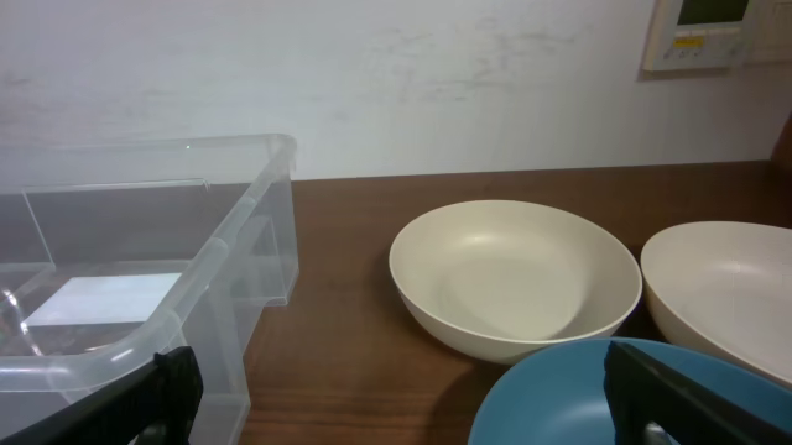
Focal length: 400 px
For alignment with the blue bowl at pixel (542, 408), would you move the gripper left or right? right
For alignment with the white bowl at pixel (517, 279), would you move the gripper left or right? right
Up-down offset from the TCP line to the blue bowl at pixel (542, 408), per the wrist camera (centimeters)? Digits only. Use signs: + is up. -13.7
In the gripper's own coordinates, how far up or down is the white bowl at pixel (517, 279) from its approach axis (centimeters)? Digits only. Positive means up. -14.0
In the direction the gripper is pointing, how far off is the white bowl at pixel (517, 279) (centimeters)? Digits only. 25.5
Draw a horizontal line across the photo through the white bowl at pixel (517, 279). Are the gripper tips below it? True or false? True.
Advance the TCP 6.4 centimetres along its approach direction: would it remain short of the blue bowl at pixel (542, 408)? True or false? True.
